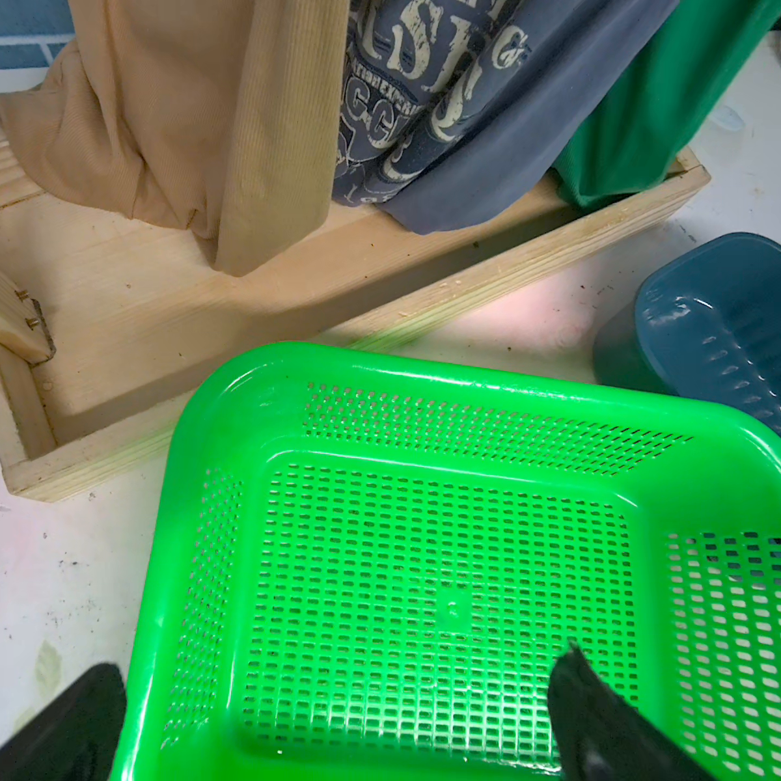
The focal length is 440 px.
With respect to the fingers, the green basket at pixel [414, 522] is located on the right.
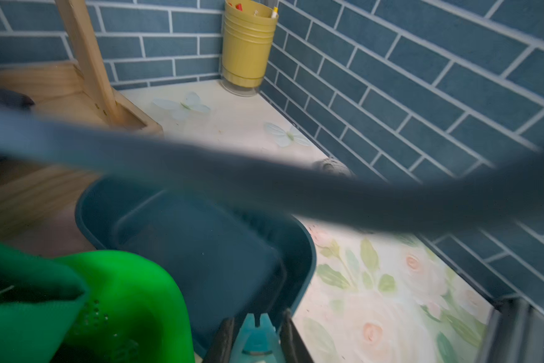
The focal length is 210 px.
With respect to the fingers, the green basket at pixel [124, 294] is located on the left.
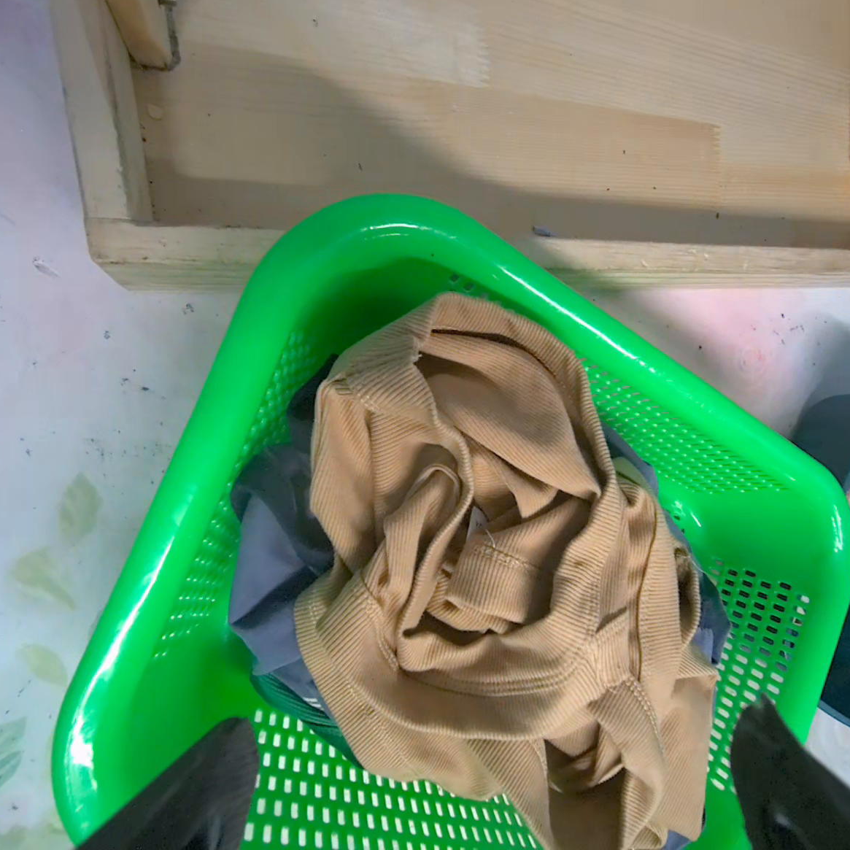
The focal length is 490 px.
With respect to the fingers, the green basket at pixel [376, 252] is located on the left.
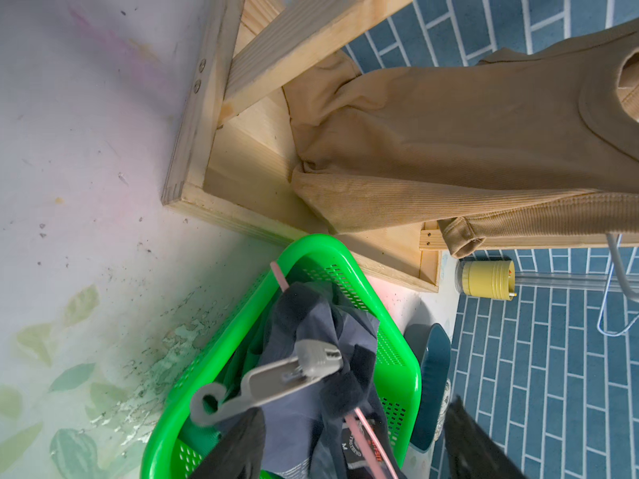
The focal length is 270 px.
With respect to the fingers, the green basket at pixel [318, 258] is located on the left.
